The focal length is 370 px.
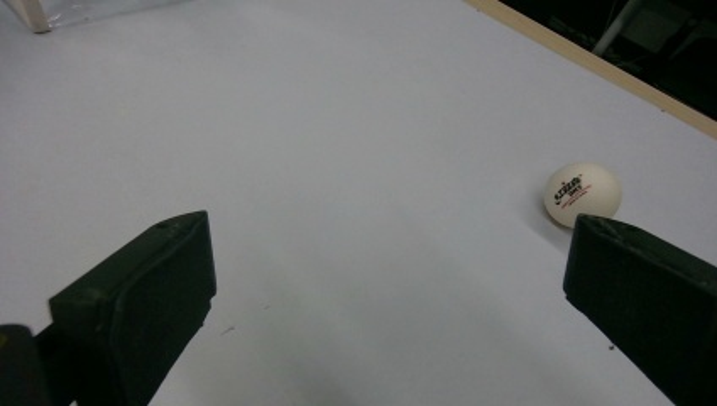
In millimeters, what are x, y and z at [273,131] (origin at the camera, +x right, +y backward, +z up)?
(-55, -237, 46)

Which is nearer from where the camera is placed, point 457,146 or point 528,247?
point 528,247

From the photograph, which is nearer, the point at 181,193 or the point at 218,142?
the point at 181,193

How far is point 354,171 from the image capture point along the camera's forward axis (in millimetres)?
227

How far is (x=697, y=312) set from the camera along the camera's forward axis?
62mm

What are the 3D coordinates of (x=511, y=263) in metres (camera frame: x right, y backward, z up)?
(0.086, -0.205, -0.034)

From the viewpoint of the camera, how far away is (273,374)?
15.3 cm

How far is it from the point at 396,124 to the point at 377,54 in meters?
0.09

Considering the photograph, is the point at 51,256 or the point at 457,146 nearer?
the point at 51,256

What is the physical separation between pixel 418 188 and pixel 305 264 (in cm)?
8.6

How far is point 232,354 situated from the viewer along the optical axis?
15.5 centimetres

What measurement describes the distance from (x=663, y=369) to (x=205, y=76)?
0.28 m

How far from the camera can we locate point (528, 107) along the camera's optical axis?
0.30m

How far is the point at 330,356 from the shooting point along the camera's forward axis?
0.16 meters

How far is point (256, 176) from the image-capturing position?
0.698 feet

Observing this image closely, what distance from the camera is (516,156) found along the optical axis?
0.849 ft

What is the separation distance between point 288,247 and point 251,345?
5.1 cm
